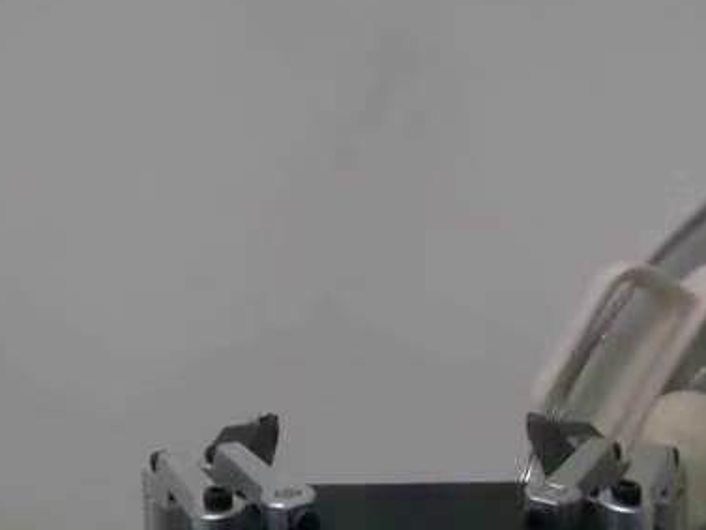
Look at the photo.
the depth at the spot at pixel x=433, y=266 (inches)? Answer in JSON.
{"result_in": 22.3}
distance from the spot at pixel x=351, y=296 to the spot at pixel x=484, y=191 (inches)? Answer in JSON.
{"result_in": 6.3}
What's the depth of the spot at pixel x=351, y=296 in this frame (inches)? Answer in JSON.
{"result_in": 21.9}
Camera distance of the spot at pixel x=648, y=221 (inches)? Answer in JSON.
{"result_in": 23.0}
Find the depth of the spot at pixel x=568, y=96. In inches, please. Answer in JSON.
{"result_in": 23.4}
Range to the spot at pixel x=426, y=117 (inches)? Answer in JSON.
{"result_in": 22.8}
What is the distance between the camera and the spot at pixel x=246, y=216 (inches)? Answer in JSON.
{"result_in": 21.9}
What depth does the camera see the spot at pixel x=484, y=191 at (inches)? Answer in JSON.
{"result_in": 22.7}
